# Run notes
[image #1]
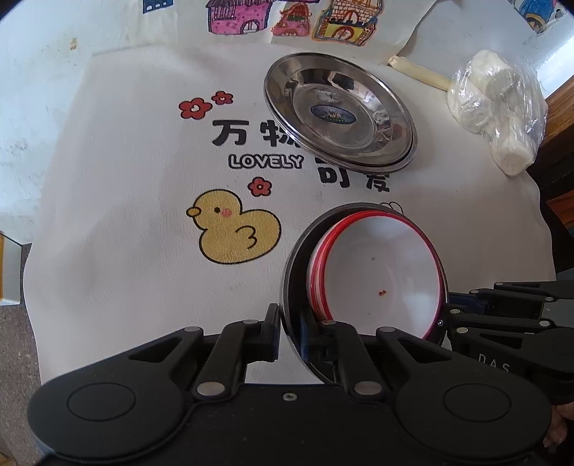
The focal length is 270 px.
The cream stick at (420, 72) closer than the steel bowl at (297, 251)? nope
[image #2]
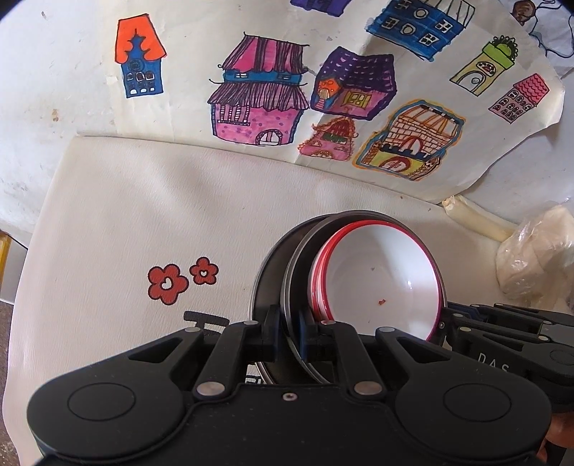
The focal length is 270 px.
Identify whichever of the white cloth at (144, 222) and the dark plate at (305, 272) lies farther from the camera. the white cloth
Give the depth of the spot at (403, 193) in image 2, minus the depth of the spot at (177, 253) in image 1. 3.7 inches
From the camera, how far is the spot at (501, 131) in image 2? 7.0 inches
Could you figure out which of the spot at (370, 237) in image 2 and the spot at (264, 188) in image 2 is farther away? the spot at (264, 188) in image 2
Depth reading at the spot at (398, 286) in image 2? 6.8 inches
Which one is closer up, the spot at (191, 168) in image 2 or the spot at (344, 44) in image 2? the spot at (344, 44) in image 2
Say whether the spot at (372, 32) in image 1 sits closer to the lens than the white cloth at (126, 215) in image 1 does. nope
